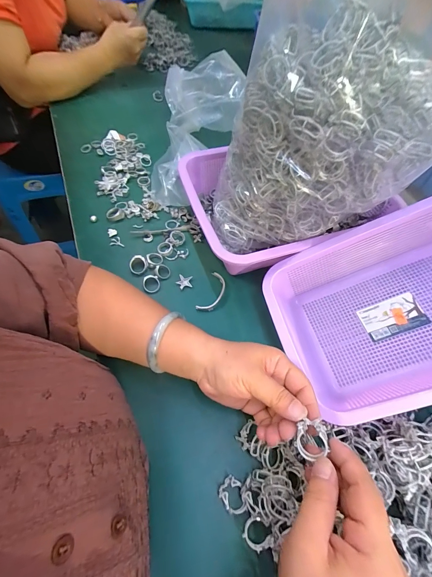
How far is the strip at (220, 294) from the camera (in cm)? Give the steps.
Endpoints: (219, 273), (200, 311)
True span ≈ 6.1 cm
Span in pixels = √((219 − 200)² + (311 − 273)²) = 42 px
Focal length ≈ 270 px
Distance from the camera = focal length × true span / span in pixels = 270 × 6.1 / 42 = 39.2 cm
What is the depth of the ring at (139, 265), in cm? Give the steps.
Endpoints: (138, 255), (138, 275)
True span ≈ 3.1 cm
Span in pixels = 275 − 255 = 20 px
Distance from the camera = focal length × true span / span in pixels = 270 × 3.1 / 20 = 41.9 cm
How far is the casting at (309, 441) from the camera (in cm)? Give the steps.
Endpoints: (311, 421), (311, 462)
True span ≈ 3.3 cm
Span in pixels = 462 − 421 = 41 px
Distance from the camera = focal length × true span / span in pixels = 270 × 3.3 / 41 = 21.7 cm
